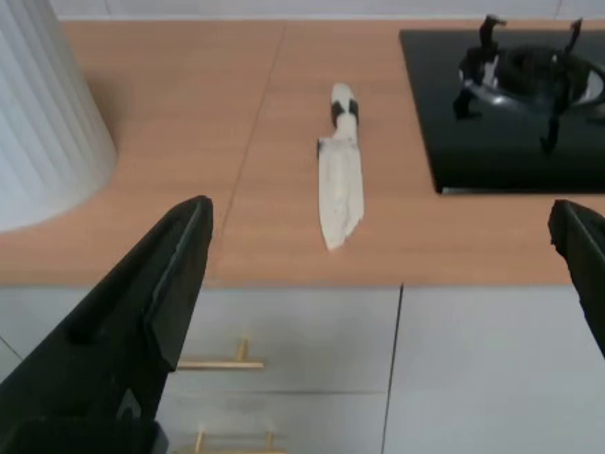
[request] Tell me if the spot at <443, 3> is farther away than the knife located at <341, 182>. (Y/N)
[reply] Y
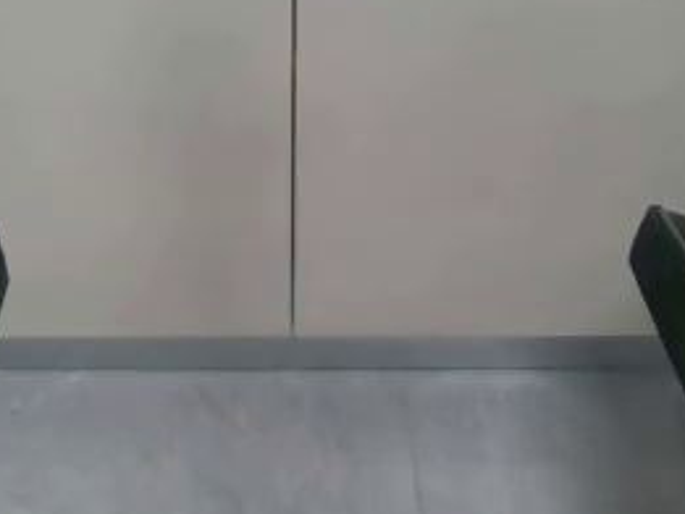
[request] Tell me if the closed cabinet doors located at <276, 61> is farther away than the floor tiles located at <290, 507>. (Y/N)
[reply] N
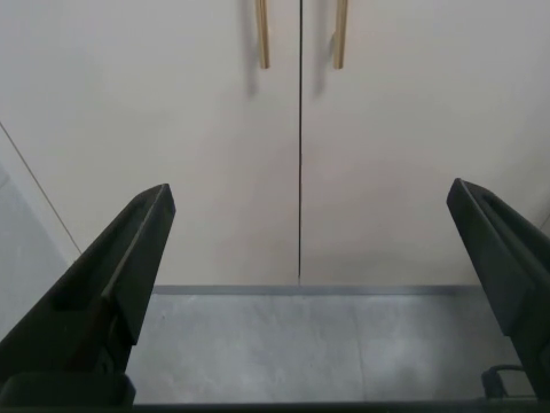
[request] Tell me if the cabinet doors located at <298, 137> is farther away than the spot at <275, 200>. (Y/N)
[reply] N
